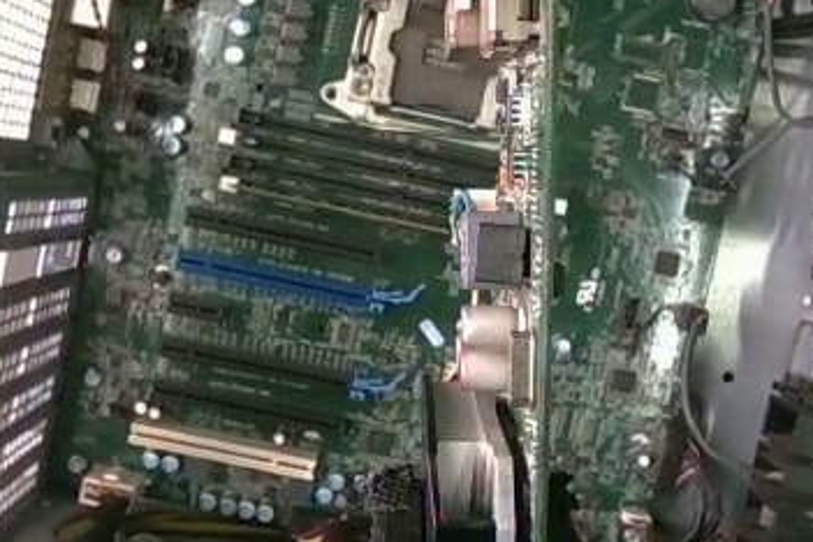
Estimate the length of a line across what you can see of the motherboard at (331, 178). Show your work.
True size ≈ 30.5 cm
Endpoints: (63, 119), (712, 262)
Apparent size = √((712 − 63)² + (262 − 119)²) = 665 px
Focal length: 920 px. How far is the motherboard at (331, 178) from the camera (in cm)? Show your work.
Distance from the camera = focal length × true size / apparent size = 920 × 30.5 / 665 = 42.2 cm
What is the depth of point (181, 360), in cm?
42.2
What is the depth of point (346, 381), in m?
0.424
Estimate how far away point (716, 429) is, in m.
0.444
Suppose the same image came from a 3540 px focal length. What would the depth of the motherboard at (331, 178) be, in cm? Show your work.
Distance from the camera = focal length × true size / apparent size = 3540 × 30.5 / 665 = 162.4 cm
